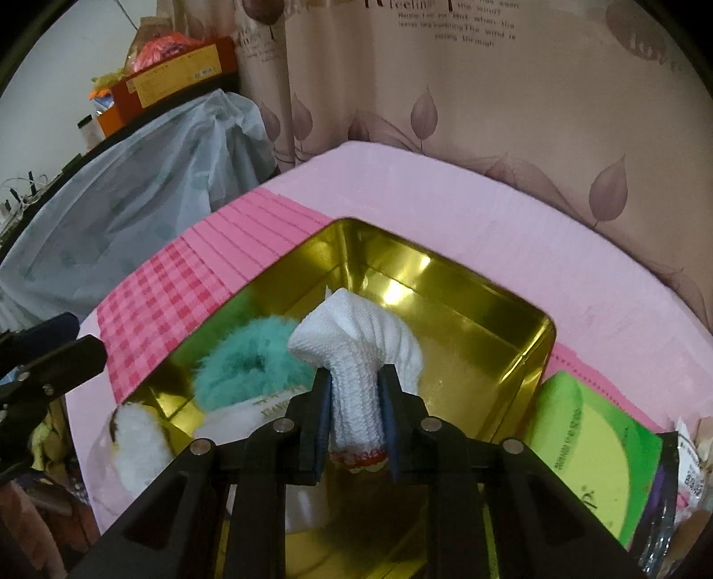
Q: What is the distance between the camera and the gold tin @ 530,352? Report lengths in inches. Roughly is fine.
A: I'd say 6in.
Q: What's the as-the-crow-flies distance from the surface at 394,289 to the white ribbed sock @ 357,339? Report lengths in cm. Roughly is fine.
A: Around 10cm, point to point.
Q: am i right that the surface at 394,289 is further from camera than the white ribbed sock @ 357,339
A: yes
